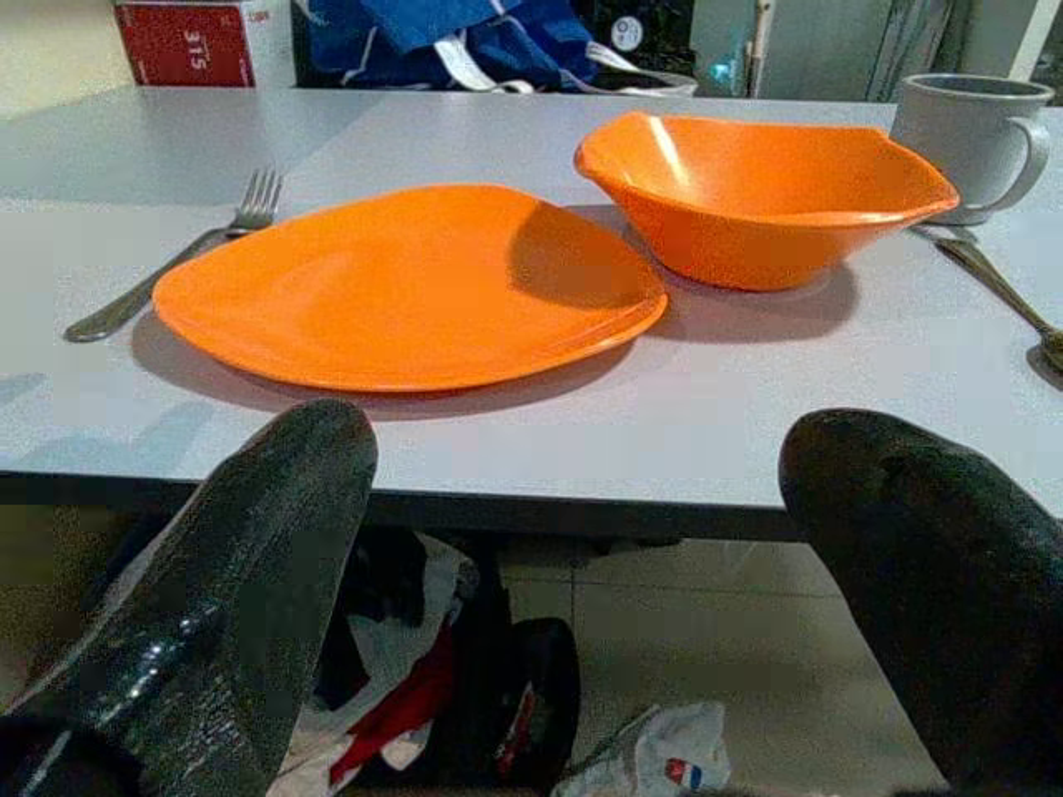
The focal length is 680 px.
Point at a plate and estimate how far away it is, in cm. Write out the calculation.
Pixel: (437, 286)
Edge pixels: (176, 332), (638, 255)
Size in the image = sqrt((638 - 176)^2 + (332 - 255)^2) = 468 px
Real size ≈ 20.6 cm
Depth = focal length * real size / size in the image = 680 * 20.6 / 468 = 29.9 cm
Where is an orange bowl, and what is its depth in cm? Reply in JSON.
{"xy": [691, 181], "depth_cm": 40.4}
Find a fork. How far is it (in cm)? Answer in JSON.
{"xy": [256, 211], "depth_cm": 39.5}
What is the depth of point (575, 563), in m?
1.10
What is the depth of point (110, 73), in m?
0.78
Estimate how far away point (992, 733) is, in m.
0.07
